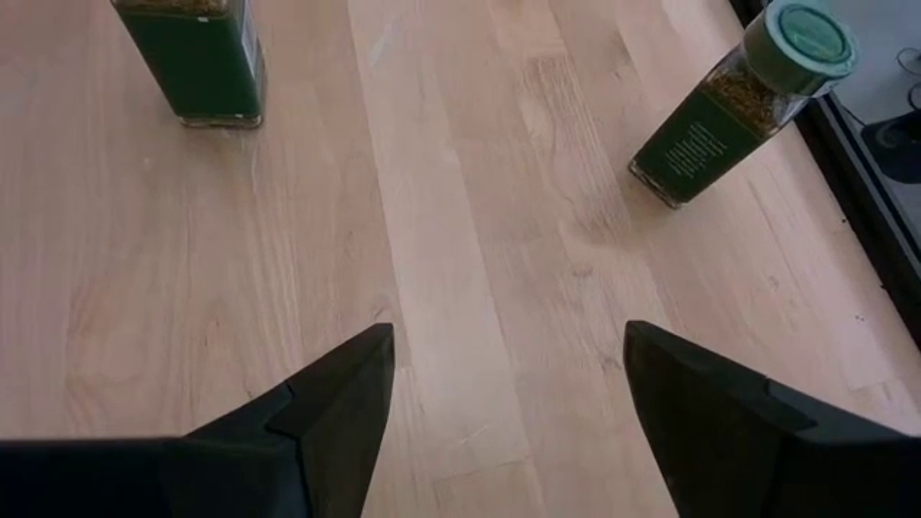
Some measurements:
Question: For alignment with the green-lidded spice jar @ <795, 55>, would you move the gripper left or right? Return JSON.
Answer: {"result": "right"}

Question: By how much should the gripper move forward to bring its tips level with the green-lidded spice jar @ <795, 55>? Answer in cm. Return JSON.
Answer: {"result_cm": 10.8}

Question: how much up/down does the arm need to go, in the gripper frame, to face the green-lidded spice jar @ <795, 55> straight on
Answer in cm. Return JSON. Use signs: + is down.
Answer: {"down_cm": -6.8}

